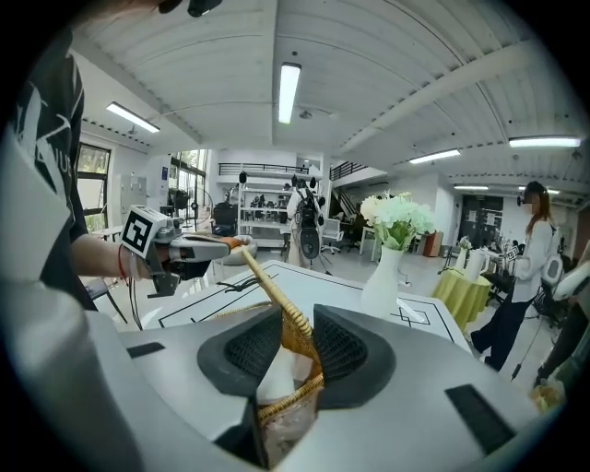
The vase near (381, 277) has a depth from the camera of 32.6 centimeters.
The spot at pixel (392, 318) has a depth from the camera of 32.9 centimeters.
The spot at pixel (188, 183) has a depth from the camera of 541.9 centimeters.
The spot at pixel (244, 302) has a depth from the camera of 38.3 centimeters.
